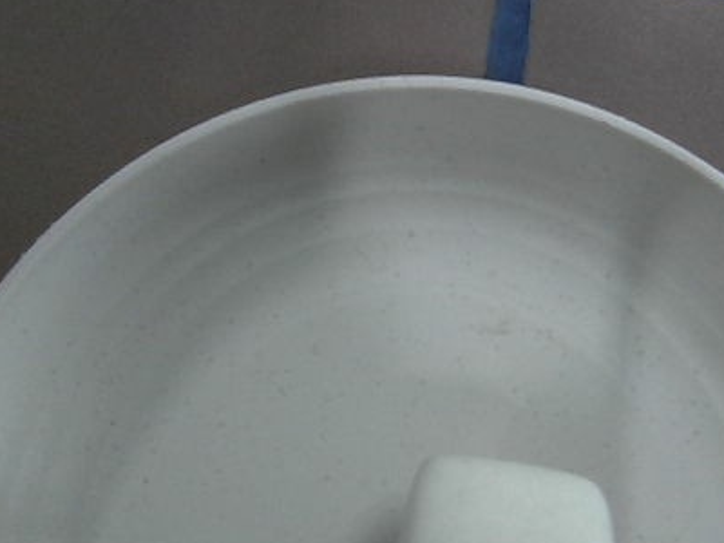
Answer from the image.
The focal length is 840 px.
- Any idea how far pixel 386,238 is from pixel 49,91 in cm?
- Somewhere around 9.0 cm.
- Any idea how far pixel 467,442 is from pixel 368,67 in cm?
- Somewhere around 9.1 cm.
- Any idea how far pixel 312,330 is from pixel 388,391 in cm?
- Somewhere around 2.2 cm.
